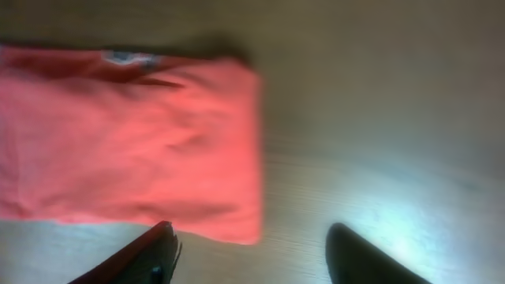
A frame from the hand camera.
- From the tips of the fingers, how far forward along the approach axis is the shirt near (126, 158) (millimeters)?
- 128 mm
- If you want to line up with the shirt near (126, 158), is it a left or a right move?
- left
